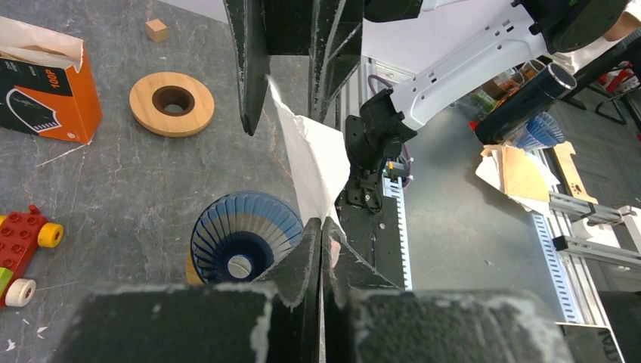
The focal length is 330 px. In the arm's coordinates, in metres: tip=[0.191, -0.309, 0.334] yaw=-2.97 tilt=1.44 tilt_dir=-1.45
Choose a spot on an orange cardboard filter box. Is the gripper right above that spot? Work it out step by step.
Orange cardboard filter box: pixel (50, 103)
Where the gripper would land: (321, 223)
Error right in the picture ~ -0.258 m
Error up in the picture ~ 0.219 m
Picture right, in the arm's axes = (cos(yaw), sin(yaw)) = (cos(-2.97), sin(-2.97)) = (-0.985, -0.171)
Picture up, in the arm's axes = (-sin(yaw), cos(yaw)) = (0.171, -0.985)
Move = error right * picture right + error up * picture up = -0.258 * (-0.985, -0.171) + 0.219 * (0.171, -0.985) = (0.292, -0.172) m
New position = tip + move = (0.191, -0.309) + (0.292, -0.172) = (0.483, -0.481) m
Length of the move = sqrt(0.292**2 + (-0.172)**2) = 0.339 m
Lined up (within 0.02 m)? 0.339 >= 0.02, so no
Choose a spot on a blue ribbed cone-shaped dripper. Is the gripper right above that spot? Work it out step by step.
Blue ribbed cone-shaped dripper: pixel (248, 228)
Where the gripper would land: (321, 223)
Error right in the picture ~ -0.018 m
Error up in the picture ~ 0.065 m
Picture right, in the arm's axes = (cos(yaw), sin(yaw)) = (cos(-2.97), sin(-2.97)) = (-0.985, -0.171)
Picture up, in the arm's axes = (-sin(yaw), cos(yaw)) = (0.171, -0.985)
Move = error right * picture right + error up * picture up = -0.018 * (-0.985, -0.171) + 0.065 * (0.171, -0.985) = (0.029, -0.061) m
New position = tip + move = (0.191, -0.309) + (0.029, -0.061) = (0.220, -0.370) m
Length of the move = sqrt(0.029**2 + (-0.061)**2) = 0.068 m
Lined up (within 0.02 m)? 0.068 >= 0.02, so no
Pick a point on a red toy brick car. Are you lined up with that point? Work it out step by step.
Red toy brick car: pixel (27, 232)
Where the gripper would land: (321, 223)
Error right in the picture ~ -0.241 m
Error up in the picture ~ 0.078 m (as if seen from straight overhead; perspective puts the point's pixel below the landing spot)
Picture right, in the arm's axes = (cos(yaw), sin(yaw)) = (cos(-2.97), sin(-2.97)) = (-0.985, -0.171)
Picture up, in the arm's axes = (-sin(yaw), cos(yaw)) = (0.171, -0.985)
Move = error right * picture right + error up * picture up = -0.241 * (-0.985, -0.171) + 0.078 * (0.171, -0.985) = (0.251, -0.036) m
New position = tip + move = (0.191, -0.309) + (0.251, -0.036) = (0.442, -0.345) m
Length of the move = sqrt(0.251**2 + (-0.036)**2) = 0.254 m
Lined up (within 0.02 m)? 0.254 >= 0.02, so no
